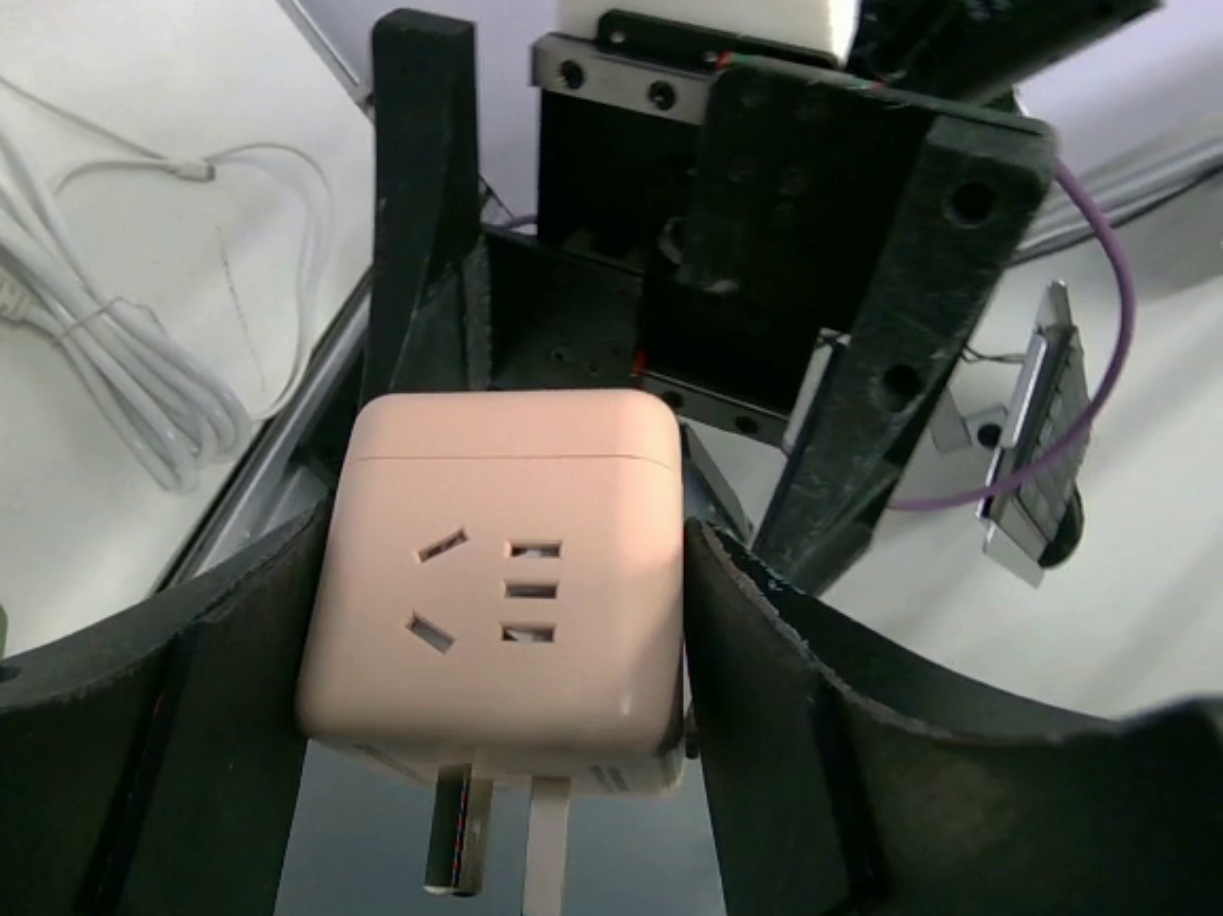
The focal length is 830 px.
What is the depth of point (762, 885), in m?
0.09
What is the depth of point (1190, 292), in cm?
78.9
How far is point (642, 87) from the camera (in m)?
0.17
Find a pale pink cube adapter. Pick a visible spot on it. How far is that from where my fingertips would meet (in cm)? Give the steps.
Where the fingertips would meet: at (509, 531), depth ≈ 14.9 cm
Pale pink cube adapter: at (500, 568), depth ≈ 12.1 cm
Ahead = object depth − fingertip depth = 12.1 − 14.9 = -2.8 cm
Right of the fingertips ≈ 0.0 cm
Down from the fingertips ≈ 0.2 cm
Distance = √(ahead² + right² + down²) = √((-2.8)² + 0.0² + 0.2²) = 2.8 cm
